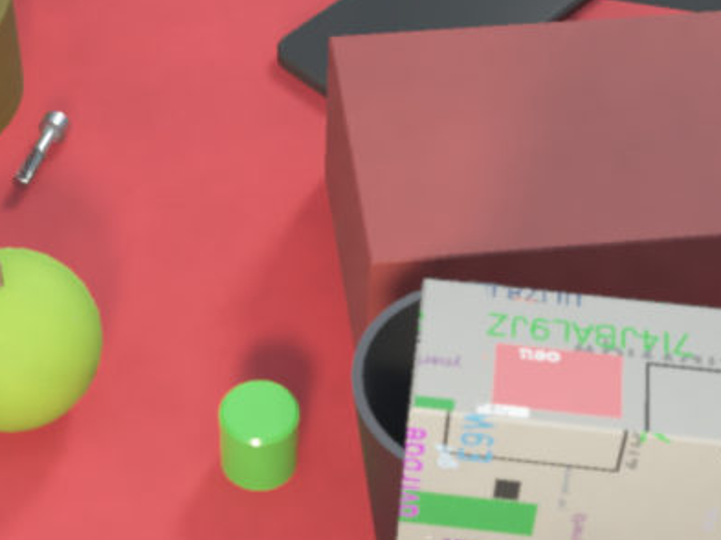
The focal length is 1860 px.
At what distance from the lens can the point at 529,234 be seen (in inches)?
22.97

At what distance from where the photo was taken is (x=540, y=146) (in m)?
0.61

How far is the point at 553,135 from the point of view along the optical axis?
0.61m

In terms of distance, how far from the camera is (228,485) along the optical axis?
23.65 inches
